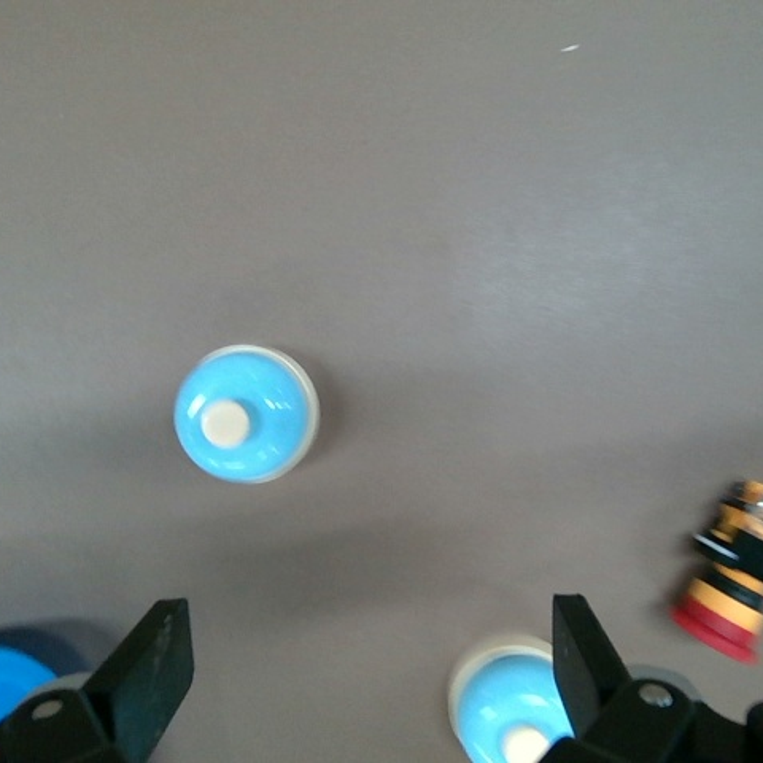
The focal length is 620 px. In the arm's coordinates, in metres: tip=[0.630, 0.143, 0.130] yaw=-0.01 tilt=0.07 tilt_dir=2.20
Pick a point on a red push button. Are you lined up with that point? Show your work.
Red push button: at (744, 574)
Where the gripper would land: (399, 492)
Offset right in the picture ≈ 0.153 m
Offset up in the picture ≈ -0.031 m
Picture right, in the arm's axes = (cos(yaw), sin(yaw)) = (cos(-0.01), sin(-0.01)) = (1.000, -0.010)
Picture up, in the arm's axes = (-sin(yaw), cos(yaw)) = (0.010, 1.000)
Move = offset right × picture right + offset up × picture up = 0.153 × (1.000, -0.010) + (-0.031) × (0.010, 1.000) = (0.153, -0.033) m
Target = tip + move = (0.630, 0.143) + (0.153, -0.033) = (0.783, 0.110) m
Length of the move = √(0.153² + (-0.033)²) = 0.157 m
Lined up (within 0.02 m)? 0.157 ≥ 0.02, so no
